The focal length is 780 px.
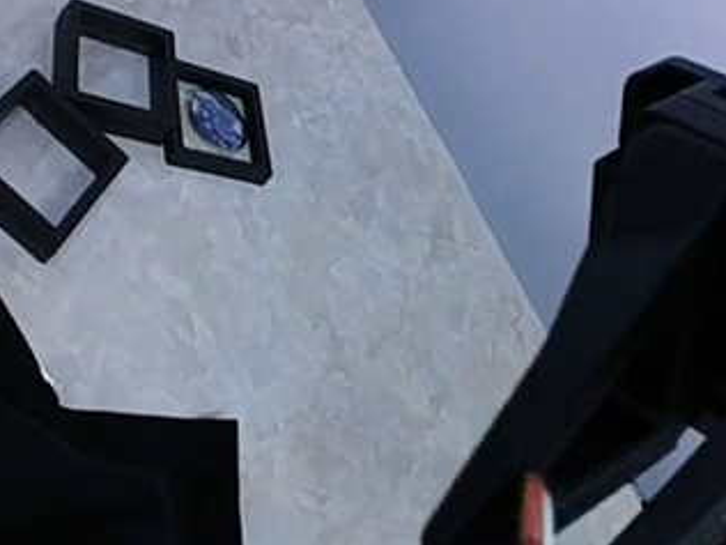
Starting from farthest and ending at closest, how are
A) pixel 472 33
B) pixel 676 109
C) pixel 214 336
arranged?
pixel 472 33
pixel 214 336
pixel 676 109

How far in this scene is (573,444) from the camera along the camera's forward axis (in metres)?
0.111

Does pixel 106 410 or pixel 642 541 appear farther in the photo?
pixel 106 410

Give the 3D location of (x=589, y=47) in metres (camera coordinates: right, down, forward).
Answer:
(0.180, -0.187, 0.623)

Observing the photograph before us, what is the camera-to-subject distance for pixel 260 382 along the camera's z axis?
0.419 m

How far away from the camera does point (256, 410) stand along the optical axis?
40.8 centimetres

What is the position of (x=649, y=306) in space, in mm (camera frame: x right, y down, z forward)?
(40, 5, 107)

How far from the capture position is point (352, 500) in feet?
1.394

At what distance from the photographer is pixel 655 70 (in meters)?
0.145

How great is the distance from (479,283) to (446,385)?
10.6 cm

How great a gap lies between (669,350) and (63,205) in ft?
1.069

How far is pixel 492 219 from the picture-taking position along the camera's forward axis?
2.322 feet

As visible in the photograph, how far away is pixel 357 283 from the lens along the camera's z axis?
505 millimetres

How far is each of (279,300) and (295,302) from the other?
12 millimetres

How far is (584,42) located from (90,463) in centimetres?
52.2

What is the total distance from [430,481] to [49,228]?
0.266 m

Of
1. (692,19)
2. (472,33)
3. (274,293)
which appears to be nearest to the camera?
(274,293)

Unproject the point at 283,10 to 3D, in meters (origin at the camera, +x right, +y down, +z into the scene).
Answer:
(-0.062, -0.192, 0.573)

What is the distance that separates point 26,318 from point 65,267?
0.115 feet

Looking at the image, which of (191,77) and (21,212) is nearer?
(21,212)

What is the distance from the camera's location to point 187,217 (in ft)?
1.414

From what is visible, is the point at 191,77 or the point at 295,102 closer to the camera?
the point at 191,77

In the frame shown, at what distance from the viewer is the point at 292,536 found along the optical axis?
38.8cm
